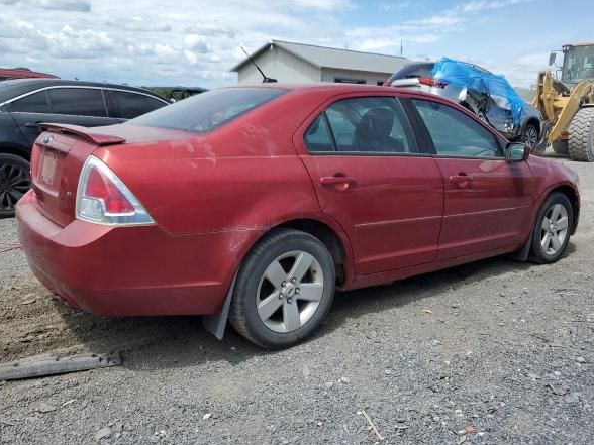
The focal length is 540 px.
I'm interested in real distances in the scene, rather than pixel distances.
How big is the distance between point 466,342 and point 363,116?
5.47 ft

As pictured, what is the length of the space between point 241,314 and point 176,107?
1663 millimetres

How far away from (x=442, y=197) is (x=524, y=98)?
498 inches

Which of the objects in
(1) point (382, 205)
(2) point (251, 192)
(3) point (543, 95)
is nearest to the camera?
(2) point (251, 192)

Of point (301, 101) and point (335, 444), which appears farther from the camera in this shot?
point (301, 101)

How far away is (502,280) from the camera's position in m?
4.69

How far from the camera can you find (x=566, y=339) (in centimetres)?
351

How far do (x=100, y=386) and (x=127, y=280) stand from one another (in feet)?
1.96

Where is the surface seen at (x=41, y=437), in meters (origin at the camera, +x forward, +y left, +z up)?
(2.42, 1.15, -0.97)

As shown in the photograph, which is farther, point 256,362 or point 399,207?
point 399,207

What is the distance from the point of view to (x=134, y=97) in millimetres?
7594

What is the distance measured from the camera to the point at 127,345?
3270mm

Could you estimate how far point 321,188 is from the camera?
10.9 feet

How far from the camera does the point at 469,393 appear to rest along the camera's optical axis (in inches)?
112

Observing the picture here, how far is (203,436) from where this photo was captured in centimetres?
245

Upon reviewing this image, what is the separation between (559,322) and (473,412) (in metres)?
1.50

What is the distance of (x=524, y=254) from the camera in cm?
502

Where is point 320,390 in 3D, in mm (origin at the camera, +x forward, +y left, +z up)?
(2854, -127, -893)

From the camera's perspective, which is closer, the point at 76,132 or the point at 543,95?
the point at 76,132

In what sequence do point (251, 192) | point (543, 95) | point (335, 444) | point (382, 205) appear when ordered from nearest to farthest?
1. point (335, 444)
2. point (251, 192)
3. point (382, 205)
4. point (543, 95)

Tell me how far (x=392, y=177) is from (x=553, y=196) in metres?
2.28

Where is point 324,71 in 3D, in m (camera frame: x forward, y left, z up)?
(29.41, -1.53, 8.31)

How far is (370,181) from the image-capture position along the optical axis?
11.6 feet
